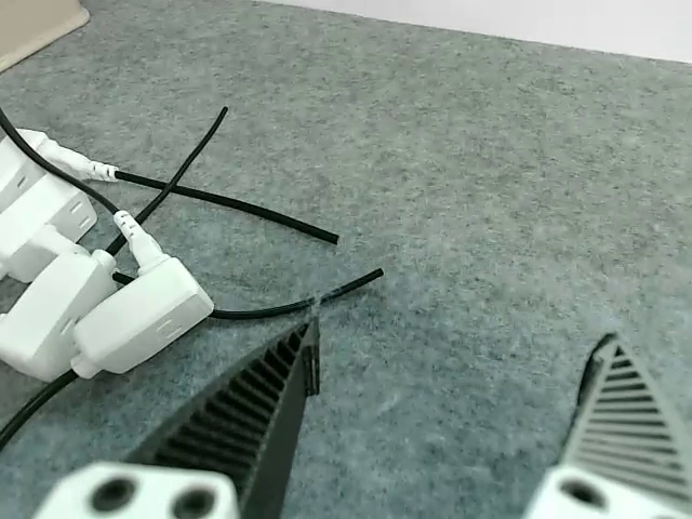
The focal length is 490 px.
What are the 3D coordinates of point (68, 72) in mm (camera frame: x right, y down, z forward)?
(-202, -136, 357)

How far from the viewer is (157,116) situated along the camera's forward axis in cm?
32.1

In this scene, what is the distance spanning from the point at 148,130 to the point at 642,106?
0.331 metres

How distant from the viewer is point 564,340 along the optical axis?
0.214 meters

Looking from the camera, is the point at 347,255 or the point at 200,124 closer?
the point at 347,255

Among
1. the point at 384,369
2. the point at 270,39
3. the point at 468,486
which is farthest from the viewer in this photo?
the point at 270,39

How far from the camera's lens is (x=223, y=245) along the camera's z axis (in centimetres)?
24.7

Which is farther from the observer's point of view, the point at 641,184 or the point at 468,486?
the point at 641,184

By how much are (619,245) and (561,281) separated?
0.141ft

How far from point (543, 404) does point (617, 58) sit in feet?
1.019

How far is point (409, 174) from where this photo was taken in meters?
0.284

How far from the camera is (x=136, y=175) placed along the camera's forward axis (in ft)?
0.926

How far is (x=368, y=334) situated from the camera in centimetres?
21.4

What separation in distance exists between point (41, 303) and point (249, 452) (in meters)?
0.144

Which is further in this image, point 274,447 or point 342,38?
point 342,38

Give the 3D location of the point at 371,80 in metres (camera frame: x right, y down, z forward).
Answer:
(0.018, -0.129, 0.352)

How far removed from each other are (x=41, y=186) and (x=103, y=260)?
60 mm

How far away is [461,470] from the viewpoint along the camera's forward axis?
0.178 m

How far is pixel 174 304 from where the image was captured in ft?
0.611

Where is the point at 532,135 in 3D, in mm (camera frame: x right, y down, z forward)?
(119, -79, 312)

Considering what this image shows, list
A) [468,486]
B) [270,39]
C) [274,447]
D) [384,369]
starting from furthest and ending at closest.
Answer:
1. [270,39]
2. [384,369]
3. [468,486]
4. [274,447]

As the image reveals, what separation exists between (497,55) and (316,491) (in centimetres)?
34.0

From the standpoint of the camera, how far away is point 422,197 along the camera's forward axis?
271mm
